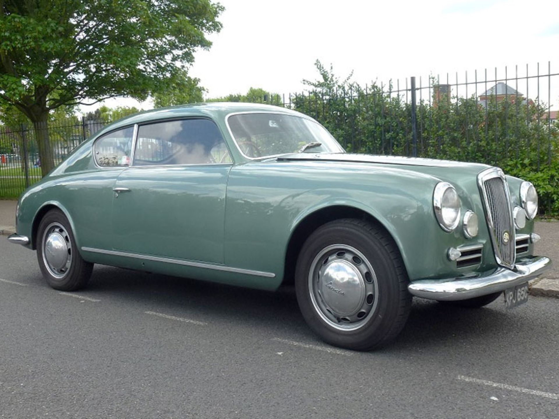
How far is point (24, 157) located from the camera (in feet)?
61.7

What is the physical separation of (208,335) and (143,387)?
102 cm

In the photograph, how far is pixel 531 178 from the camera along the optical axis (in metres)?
9.59

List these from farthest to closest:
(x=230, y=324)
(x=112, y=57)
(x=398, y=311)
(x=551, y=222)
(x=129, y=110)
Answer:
(x=129, y=110)
(x=112, y=57)
(x=551, y=222)
(x=230, y=324)
(x=398, y=311)

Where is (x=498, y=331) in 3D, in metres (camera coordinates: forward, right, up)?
(4.25, 1.51, -0.85)

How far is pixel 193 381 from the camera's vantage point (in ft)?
11.2

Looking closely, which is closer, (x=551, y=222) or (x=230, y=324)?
(x=230, y=324)

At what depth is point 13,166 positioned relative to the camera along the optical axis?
1955 centimetres

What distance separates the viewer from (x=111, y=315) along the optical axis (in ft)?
16.3

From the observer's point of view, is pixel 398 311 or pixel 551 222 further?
pixel 551 222

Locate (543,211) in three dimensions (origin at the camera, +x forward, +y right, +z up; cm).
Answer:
(979, 420, -3)

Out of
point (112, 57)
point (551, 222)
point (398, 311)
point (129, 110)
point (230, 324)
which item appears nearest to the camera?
point (398, 311)

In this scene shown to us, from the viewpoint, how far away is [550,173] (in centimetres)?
954

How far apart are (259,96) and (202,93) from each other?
5.69 meters

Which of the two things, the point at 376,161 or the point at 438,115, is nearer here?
the point at 376,161

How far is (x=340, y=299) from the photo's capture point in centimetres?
384

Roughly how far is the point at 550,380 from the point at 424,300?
1.97m

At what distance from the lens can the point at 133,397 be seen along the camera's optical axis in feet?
10.5

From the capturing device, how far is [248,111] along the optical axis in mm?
5027

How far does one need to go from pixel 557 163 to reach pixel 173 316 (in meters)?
7.15

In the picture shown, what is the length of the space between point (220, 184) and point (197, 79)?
18.2 metres

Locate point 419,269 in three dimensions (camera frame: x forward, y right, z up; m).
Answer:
(3.55, 0.81, -0.34)

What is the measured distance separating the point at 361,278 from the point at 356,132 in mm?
7834
